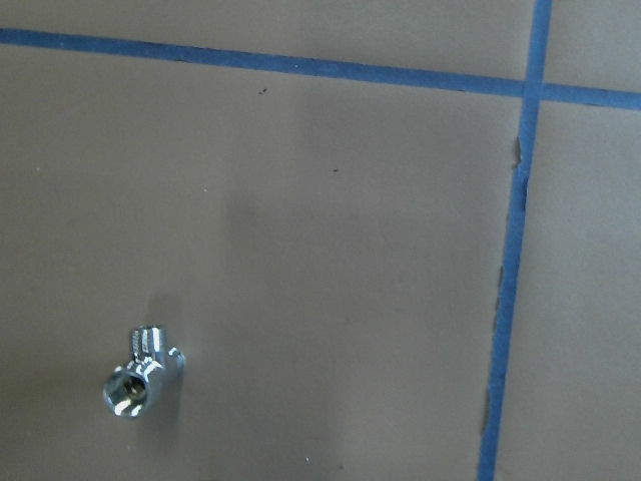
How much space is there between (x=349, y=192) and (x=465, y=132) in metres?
0.08

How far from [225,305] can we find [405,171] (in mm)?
136

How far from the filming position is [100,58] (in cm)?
28.7

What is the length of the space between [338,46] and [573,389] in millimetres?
249

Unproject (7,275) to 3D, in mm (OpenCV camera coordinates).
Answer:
(-197, 23, 290)

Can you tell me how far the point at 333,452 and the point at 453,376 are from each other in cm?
8.6

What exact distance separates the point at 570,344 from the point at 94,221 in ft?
0.98

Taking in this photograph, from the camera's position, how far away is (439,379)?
0.915 ft

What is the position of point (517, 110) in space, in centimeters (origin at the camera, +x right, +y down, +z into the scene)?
(11.6, -7.6, 27.6)

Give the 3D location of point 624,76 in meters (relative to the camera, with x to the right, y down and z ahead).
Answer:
(0.179, -0.096, 0.273)

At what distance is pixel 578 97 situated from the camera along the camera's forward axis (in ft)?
0.90

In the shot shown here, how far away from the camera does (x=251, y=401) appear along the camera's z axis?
0.931 ft

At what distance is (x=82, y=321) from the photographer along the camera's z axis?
0.29 m

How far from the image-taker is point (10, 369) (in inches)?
11.40

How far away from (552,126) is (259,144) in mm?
175

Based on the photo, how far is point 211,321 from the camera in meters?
0.28

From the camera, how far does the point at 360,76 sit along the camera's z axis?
0.918 ft

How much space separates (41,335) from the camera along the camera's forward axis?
0.947 ft
